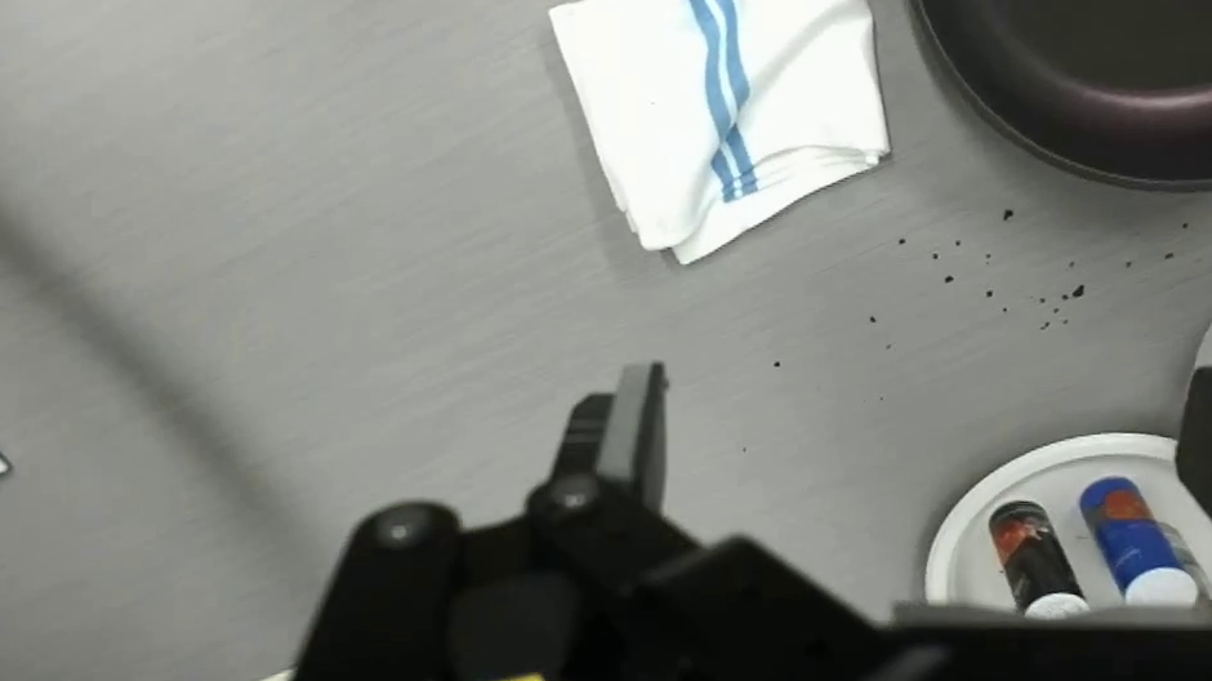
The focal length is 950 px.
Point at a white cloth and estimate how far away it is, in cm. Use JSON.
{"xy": [716, 56], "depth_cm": 52.3}
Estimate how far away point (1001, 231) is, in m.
0.562
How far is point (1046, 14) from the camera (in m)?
0.502
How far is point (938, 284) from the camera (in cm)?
57.8
